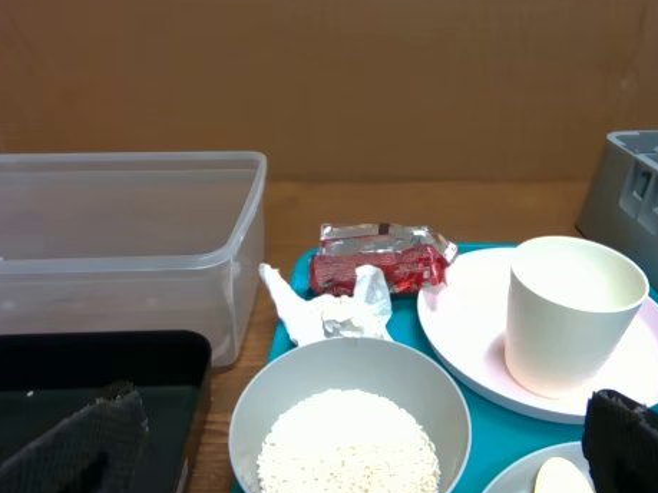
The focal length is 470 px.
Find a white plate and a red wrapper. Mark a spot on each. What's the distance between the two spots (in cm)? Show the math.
White plate: pixel (465, 305), depth ≈ 37.5 cm
Red wrapper: pixel (407, 250), depth ≈ 36.8 cm
Difference across the image ≈ 6.5 cm
Depth difference = 37.5 − 36.8 = 0.7 cm
Total distance = √(difference across the image² + depth difference²) = √(6.5² + 0.7²) = 6.5 cm
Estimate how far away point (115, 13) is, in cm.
52.6
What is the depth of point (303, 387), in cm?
28.2
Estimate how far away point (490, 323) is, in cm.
36.2
